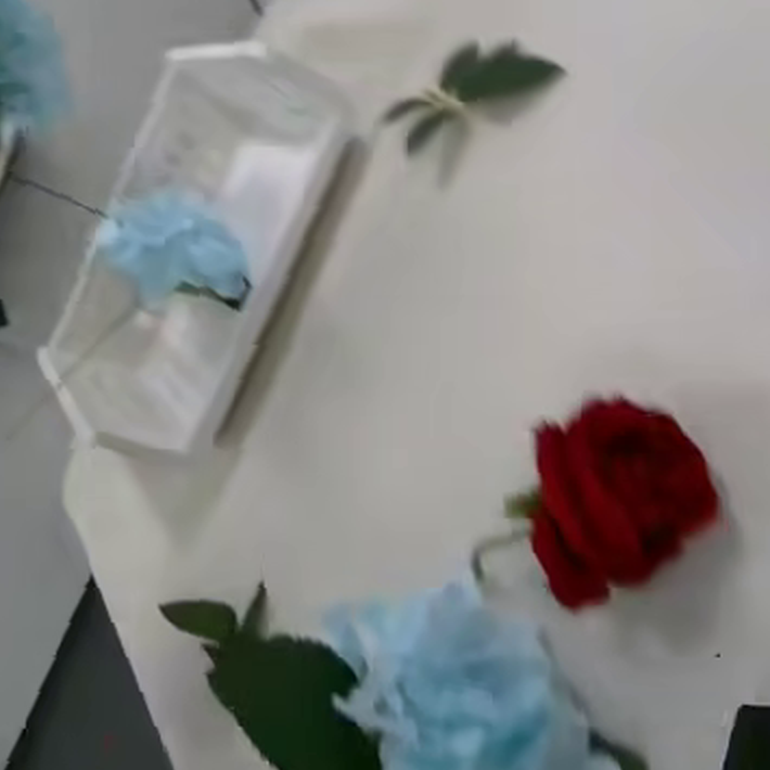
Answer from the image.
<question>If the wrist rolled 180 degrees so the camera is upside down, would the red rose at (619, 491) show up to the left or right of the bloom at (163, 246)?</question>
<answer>left</answer>
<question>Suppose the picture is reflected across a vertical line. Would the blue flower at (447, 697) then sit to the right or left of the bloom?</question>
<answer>left</answer>
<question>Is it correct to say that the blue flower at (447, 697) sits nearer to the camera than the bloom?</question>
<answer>yes</answer>
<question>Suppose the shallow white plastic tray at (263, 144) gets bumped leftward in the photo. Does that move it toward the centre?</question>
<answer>no</answer>
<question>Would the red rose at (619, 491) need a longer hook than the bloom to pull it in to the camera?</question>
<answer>no</answer>
